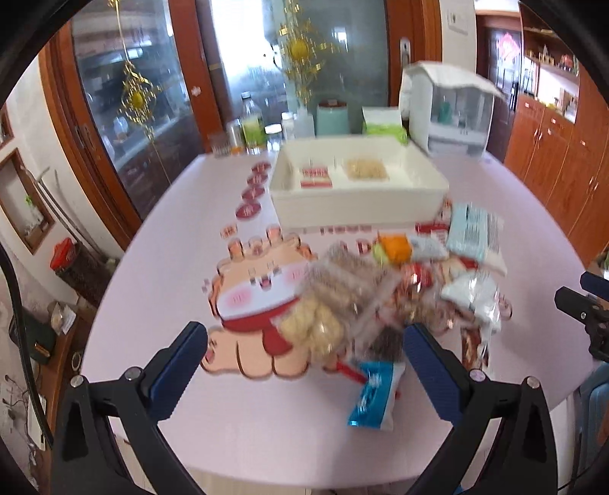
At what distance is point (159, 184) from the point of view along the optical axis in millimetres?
919

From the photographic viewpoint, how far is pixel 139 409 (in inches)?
1.81

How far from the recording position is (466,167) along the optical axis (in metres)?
0.550

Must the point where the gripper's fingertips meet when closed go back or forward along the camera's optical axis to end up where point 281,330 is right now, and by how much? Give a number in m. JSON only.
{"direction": "forward", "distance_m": 0.140}

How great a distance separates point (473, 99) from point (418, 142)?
0.822ft

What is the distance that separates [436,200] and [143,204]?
1261 millimetres

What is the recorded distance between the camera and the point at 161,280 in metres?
0.376

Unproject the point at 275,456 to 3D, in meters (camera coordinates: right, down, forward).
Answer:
(-0.030, 0.220, 0.188)

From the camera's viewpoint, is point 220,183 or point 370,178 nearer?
point 370,178

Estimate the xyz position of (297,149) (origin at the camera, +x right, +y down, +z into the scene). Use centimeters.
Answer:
(-1.2, -26.2, 52.5)

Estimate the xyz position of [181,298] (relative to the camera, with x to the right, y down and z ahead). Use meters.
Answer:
(-0.200, 0.067, 0.346)

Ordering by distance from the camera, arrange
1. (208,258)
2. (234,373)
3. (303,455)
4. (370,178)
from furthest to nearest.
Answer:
(370,178) → (208,258) → (234,373) → (303,455)

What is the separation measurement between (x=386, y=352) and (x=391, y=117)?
0.689 metres

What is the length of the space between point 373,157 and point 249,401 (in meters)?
0.570

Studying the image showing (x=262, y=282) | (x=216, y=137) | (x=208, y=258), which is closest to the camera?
(x=262, y=282)

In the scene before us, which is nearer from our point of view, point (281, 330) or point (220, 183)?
point (281, 330)

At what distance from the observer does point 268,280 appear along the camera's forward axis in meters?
0.354

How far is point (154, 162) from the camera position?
0.833 m

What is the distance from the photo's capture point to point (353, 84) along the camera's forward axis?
0.614 metres

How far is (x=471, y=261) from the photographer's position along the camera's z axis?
0.330 meters

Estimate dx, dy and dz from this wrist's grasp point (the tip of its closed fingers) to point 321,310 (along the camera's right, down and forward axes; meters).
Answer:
(0.022, 0.029, 0.149)

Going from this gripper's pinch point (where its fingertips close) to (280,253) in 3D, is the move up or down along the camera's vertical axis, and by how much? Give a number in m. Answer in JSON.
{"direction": "up", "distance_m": 0.042}

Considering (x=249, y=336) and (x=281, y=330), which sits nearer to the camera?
(x=281, y=330)

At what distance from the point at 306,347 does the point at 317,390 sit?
56mm

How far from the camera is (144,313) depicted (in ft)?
1.081

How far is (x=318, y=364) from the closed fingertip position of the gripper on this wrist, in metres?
0.160

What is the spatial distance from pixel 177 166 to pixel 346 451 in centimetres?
108.2
